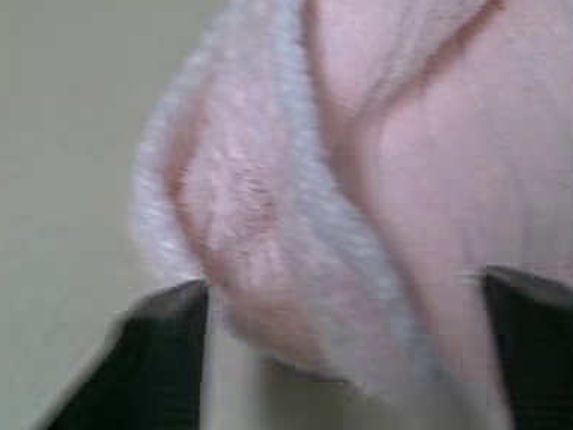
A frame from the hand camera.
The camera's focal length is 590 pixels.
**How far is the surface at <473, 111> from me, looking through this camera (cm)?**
12.6 centimetres

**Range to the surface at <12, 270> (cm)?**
12.3 centimetres

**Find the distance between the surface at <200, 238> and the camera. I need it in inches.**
4.6 inches

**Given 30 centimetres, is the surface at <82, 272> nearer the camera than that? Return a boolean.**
true

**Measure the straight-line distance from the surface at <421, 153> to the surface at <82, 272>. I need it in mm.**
74 millimetres

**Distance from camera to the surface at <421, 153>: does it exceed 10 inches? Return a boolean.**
false

